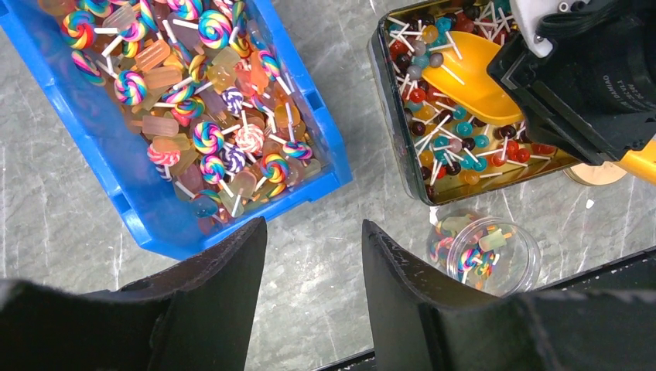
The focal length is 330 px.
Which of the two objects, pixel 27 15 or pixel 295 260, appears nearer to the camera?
pixel 27 15

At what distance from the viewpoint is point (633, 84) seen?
0.513ft

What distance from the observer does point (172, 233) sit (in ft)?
0.815

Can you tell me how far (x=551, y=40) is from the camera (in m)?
0.179

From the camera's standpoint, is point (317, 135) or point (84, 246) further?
point (84, 246)

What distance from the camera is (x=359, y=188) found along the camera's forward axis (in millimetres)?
340

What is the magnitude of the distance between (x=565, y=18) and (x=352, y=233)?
0.787 feet

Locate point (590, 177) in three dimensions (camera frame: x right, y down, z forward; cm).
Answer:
(28.0, -1.1, 35.0)

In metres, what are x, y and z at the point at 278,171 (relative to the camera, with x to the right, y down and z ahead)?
(-0.042, -0.014, 0.291)

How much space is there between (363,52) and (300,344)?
12.04 inches

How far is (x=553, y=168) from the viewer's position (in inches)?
12.84

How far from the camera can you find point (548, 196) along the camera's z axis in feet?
1.176

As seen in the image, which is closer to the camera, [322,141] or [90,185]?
[322,141]

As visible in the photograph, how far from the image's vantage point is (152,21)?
238 millimetres

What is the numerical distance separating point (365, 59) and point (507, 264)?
0.873ft

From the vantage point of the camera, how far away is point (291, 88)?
258mm

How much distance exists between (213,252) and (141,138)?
0.722 feet
